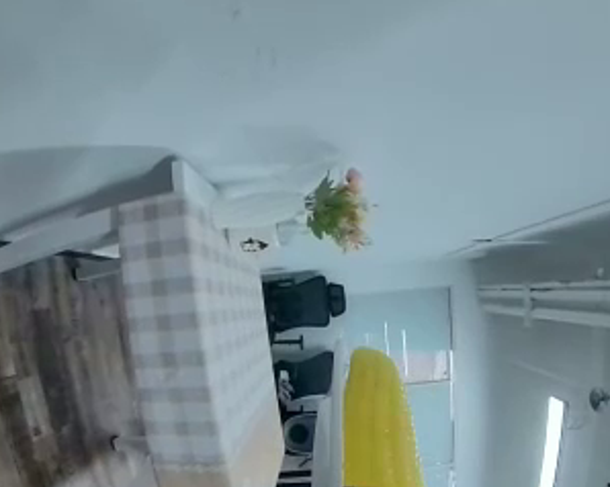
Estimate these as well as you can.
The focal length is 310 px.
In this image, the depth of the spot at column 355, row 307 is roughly 280.4 cm.
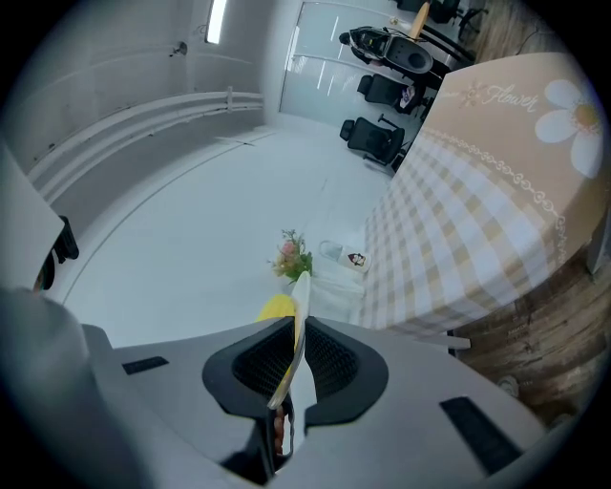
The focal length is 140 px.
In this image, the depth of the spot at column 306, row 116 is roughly 173.9 cm.
